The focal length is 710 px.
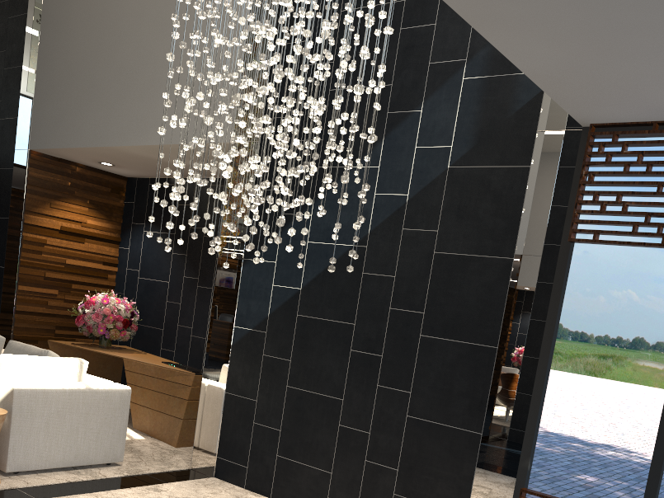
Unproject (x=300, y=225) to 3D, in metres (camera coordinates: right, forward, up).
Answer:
(-0.24, 5.61, 0.17)

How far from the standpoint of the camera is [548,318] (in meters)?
4.24

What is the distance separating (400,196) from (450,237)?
20.2 inches

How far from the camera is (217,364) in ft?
19.5

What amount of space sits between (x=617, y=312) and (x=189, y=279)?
528 centimetres

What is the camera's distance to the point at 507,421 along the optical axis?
4.33 metres

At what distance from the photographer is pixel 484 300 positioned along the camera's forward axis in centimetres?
458

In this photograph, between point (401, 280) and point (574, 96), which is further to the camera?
point (401, 280)

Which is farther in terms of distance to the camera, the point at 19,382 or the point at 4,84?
the point at 4,84

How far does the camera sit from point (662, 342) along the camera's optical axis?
12.8 ft

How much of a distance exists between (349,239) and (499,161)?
120cm

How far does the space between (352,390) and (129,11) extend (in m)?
4.41

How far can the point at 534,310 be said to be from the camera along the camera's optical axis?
4.37 m

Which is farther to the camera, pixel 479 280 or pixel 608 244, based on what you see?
pixel 479 280

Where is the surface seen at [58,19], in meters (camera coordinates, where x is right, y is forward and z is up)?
(-2.87, 8.07, 2.35)

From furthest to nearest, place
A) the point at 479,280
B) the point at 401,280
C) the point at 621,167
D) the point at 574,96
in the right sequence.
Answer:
1. the point at 401,280
2. the point at 479,280
3. the point at 621,167
4. the point at 574,96

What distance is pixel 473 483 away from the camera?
14.4 ft

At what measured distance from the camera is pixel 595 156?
4245 millimetres

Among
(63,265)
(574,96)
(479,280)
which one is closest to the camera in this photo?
(574,96)

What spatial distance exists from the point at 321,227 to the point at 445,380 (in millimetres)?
1561

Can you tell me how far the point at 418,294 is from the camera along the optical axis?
4.88 meters

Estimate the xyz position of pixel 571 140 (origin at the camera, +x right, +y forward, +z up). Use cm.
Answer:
(140, 443, 61)

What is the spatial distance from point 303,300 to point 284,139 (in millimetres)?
1924
